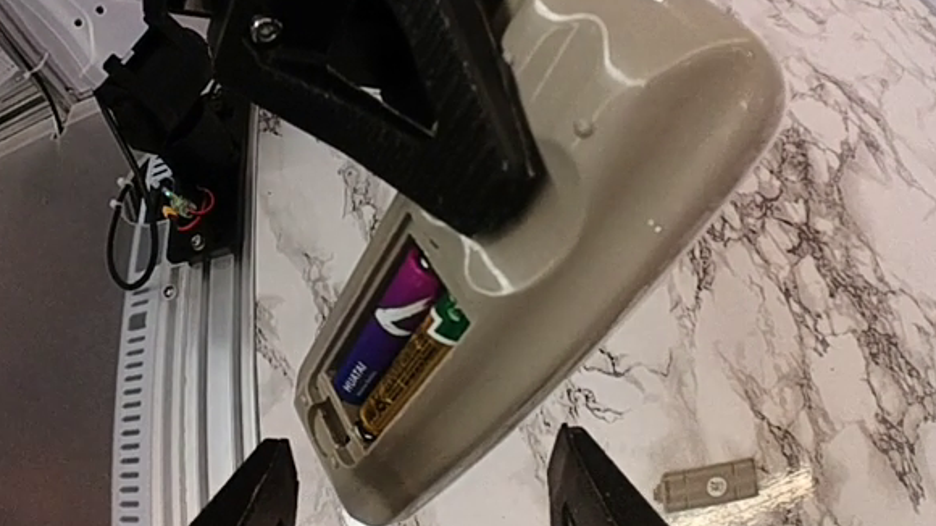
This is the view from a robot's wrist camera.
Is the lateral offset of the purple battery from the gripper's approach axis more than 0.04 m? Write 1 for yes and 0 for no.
0
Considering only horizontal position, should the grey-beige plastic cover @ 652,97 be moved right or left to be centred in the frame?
left
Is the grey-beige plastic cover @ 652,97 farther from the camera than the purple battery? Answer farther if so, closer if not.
closer
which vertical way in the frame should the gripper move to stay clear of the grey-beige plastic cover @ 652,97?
down
